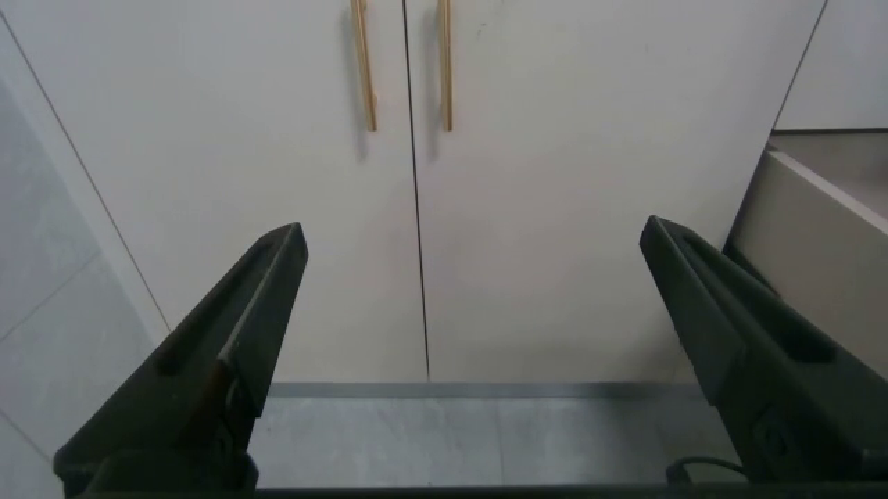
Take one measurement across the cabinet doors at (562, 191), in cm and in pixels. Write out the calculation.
True size ≈ 40.1 cm
Edges: (419, 191), (744, 191)
Size in pixels = 744 - 419 = 325 px
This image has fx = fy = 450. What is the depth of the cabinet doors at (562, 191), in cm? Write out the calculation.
Distance = focal length * true size / size in pixels = 450 * 40.1 / 325 = 55.5 cm
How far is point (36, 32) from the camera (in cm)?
43.8
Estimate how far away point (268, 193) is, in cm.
55.1
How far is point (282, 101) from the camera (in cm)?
48.4
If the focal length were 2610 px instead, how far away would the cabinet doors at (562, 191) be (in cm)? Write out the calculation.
Distance = focal length * true size / size in pixels = 2610 * 40.1 / 325 = 322.0 cm
